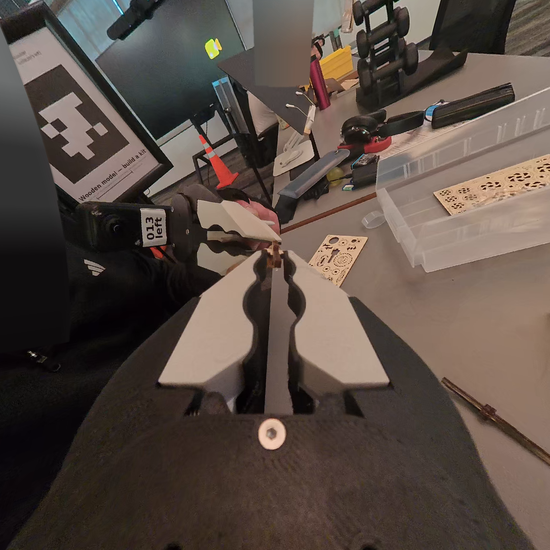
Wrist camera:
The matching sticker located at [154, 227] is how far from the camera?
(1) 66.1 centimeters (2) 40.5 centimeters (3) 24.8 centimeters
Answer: 3
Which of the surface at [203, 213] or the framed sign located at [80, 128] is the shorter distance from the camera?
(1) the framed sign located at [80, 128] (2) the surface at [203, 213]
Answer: 2
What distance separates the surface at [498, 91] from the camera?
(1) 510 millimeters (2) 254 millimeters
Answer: 1
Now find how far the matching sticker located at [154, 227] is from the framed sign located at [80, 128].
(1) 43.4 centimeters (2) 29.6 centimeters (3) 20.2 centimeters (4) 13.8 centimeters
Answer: 1
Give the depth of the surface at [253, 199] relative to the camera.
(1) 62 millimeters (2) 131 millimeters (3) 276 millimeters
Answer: 3
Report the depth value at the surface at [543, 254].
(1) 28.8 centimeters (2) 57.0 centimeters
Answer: 1
